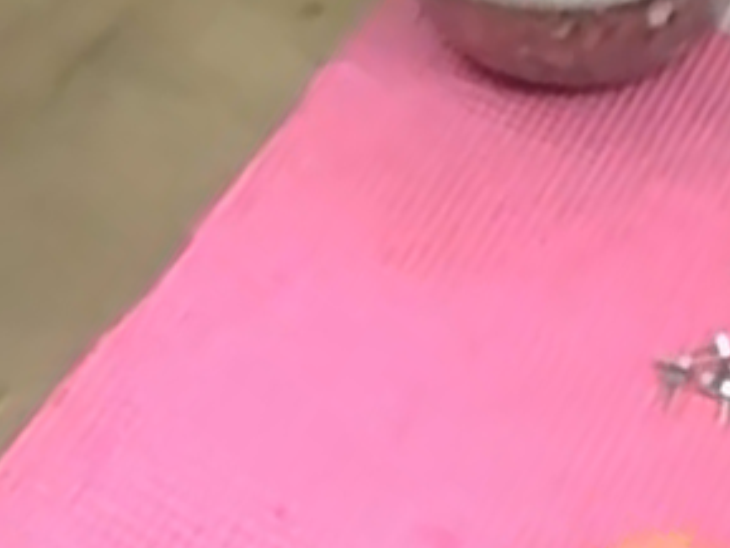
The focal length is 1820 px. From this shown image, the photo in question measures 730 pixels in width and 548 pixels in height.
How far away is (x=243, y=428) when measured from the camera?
0.433m

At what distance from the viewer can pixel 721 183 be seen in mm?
458

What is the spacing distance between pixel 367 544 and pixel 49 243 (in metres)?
0.131

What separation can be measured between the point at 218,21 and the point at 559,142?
11.3cm

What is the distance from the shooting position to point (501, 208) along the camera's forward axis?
46.3cm

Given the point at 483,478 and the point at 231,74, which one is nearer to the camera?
the point at 483,478

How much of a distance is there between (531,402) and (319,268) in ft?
0.218

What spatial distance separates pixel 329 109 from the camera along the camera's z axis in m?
0.489

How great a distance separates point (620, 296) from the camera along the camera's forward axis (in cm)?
44.2

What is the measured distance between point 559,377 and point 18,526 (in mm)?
128

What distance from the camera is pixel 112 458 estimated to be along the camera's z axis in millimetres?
433

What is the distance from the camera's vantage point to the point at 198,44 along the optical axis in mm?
523

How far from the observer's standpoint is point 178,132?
50.7cm

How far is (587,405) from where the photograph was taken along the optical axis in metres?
0.426

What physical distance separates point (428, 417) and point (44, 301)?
0.111 meters

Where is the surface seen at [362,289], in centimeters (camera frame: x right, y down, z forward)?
(0.0, 0.4, 45.2)

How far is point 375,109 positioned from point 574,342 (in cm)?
9.3

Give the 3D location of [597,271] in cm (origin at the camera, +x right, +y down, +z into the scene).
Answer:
(5.7, 0.0, 44.7)

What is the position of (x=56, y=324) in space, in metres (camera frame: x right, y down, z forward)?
(-0.077, 0.012, 0.472)

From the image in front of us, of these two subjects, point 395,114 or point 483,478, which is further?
point 395,114
